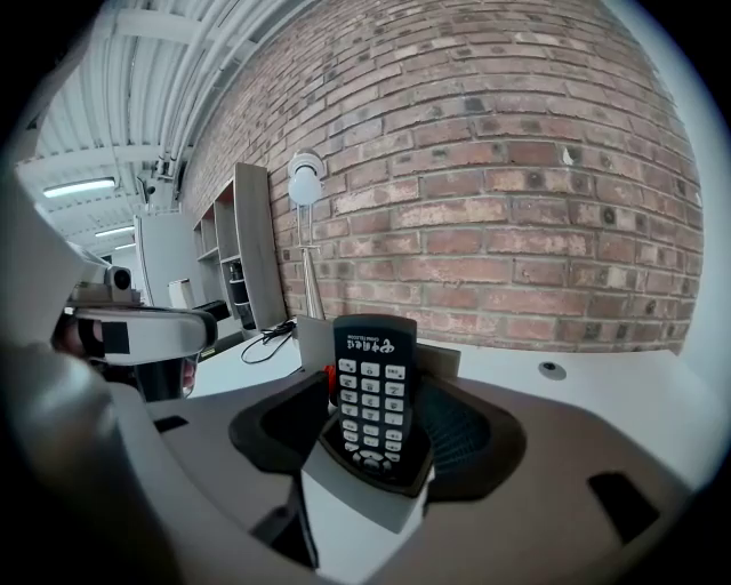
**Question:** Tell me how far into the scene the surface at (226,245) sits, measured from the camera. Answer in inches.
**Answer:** 25.0 inches

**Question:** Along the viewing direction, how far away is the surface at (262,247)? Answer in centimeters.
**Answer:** 56.4 centimeters

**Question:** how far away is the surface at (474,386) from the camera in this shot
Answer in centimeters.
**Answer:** 6.7 centimeters

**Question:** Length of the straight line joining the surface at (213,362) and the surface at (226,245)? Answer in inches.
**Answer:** 21.3 inches

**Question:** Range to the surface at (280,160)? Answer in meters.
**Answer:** 0.504 meters

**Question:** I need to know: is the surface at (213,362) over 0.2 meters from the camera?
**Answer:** yes

